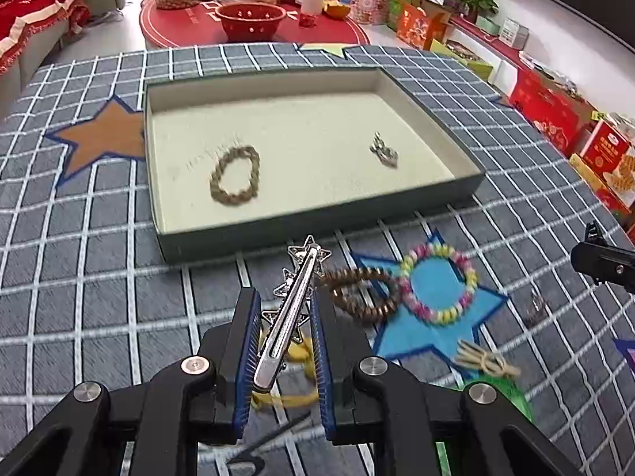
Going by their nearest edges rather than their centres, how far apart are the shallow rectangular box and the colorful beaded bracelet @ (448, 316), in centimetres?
3.1
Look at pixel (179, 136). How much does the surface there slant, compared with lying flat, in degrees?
1
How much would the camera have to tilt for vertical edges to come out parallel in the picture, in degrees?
50
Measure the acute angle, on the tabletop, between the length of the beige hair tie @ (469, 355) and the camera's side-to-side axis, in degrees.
26
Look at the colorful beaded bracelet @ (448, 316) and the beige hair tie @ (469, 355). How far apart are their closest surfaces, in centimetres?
1.5
